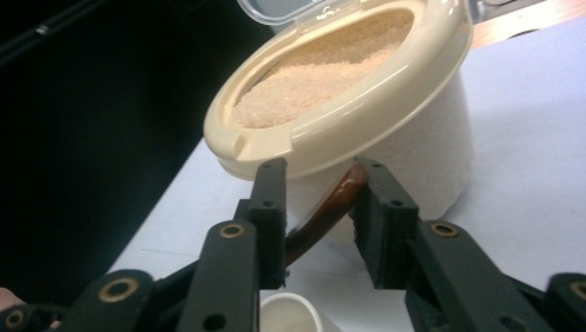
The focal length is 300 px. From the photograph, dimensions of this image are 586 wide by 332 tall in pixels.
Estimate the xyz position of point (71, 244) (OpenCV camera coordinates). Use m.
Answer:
(-0.705, 0.250, 0.949)

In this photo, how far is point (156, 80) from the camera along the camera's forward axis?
4.089ft

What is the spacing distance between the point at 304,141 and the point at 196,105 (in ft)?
4.432

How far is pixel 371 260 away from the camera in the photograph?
8.1 cm

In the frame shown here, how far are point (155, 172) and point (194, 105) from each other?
36.3 cm

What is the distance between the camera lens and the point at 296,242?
8.8cm

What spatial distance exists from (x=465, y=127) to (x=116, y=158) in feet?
3.826

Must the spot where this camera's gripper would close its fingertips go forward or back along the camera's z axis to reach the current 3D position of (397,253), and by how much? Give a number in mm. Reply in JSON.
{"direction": "back", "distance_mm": 37}

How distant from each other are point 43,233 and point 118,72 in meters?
0.605

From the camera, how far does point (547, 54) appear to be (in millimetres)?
301

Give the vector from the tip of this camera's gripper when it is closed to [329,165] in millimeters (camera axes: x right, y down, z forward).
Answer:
(11, -7, 45)

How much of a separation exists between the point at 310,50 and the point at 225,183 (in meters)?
0.264

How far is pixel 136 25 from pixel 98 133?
47.4 cm

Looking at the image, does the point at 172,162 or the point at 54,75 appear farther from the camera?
the point at 172,162

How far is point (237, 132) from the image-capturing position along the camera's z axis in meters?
0.190

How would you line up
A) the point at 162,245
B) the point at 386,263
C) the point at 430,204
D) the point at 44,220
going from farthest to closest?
the point at 44,220 → the point at 162,245 → the point at 430,204 → the point at 386,263

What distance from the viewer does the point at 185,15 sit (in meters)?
1.321

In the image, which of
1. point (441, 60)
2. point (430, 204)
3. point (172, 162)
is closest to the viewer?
point (441, 60)

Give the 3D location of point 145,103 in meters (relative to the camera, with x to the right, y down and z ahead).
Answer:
(-0.589, -0.251, 1.202)

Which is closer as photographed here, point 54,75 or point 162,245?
point 162,245

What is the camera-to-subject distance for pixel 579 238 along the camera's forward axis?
189mm

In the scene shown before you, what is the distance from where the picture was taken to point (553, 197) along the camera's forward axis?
0.212 m

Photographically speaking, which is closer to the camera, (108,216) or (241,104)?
(241,104)

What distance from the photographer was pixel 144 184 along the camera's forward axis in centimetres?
116.6

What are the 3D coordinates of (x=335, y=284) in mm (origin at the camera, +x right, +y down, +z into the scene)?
(37, 101, 257)

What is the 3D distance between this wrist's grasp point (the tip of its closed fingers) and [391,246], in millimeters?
43

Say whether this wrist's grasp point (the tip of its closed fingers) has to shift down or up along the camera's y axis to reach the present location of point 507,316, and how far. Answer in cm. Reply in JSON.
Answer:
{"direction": "down", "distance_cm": 1.7}
